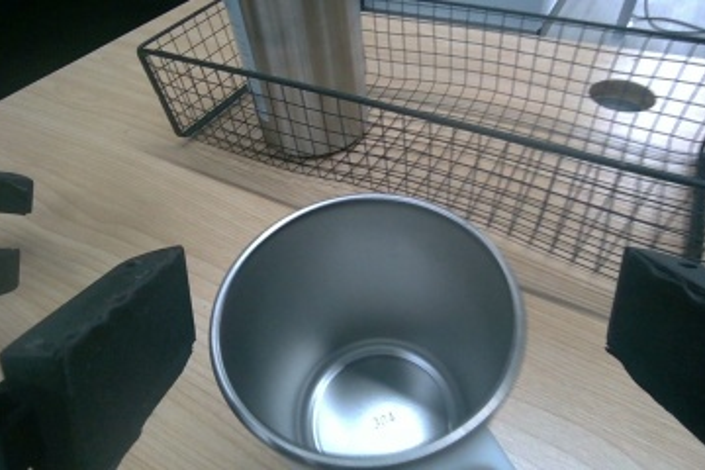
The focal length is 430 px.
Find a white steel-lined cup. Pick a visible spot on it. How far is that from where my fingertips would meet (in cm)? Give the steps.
Where the fingertips would meet: at (395, 259), depth ≈ 11.2 cm
White steel-lined cup: at (369, 331), depth ≈ 17.9 cm
Ahead = object depth - fingertip depth = 17.9 - 11.2 = 6.7 cm
Right of the fingertips ≈ -0.6 cm
Down from the fingertips ≈ 3.4 cm
Straight-line distance = sqrt(ahead^2 + right^2 + down^2) = sqrt(6.7^2 + (-0.6)^2 + 3.4^2) = 7.5 cm
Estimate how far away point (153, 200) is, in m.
0.311
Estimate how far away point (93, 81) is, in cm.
45.1
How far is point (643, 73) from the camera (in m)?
0.369
